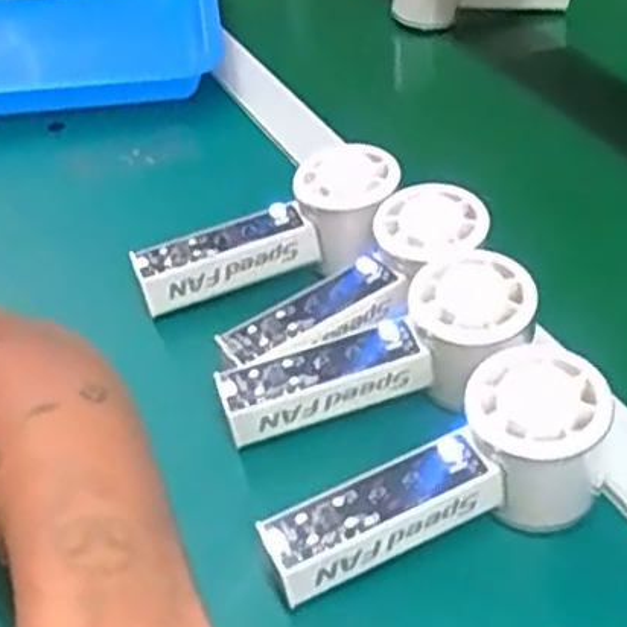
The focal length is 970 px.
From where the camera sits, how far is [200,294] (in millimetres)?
522

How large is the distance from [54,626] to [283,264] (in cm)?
30.3

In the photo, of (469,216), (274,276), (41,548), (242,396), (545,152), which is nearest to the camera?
(41,548)

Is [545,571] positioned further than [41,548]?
Yes

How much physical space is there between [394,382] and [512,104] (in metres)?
0.380

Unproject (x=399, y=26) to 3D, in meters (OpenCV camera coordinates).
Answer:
(0.074, -0.248, 0.826)

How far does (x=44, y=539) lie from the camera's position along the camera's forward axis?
0.278 meters

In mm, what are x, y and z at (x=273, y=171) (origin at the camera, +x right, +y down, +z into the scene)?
(-27, -95, 641)

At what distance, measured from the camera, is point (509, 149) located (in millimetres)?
784

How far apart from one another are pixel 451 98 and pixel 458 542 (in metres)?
0.497

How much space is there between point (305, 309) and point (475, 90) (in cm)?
38.3

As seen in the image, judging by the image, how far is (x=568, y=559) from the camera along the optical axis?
0.407 metres

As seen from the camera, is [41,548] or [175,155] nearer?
[41,548]

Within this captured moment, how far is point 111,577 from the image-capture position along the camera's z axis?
266 mm

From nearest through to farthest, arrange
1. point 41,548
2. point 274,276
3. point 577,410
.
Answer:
point 41,548 < point 577,410 < point 274,276

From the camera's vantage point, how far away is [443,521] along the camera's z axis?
0.396 m

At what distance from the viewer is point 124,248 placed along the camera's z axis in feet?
2.064

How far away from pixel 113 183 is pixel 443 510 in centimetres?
36.9

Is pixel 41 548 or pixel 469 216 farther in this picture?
pixel 469 216

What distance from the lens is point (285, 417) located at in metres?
0.443

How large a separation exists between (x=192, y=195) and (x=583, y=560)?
350 millimetres

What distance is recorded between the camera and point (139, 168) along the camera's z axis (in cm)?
66.1

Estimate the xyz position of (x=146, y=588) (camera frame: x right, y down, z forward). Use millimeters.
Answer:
(-45, 75, 269)
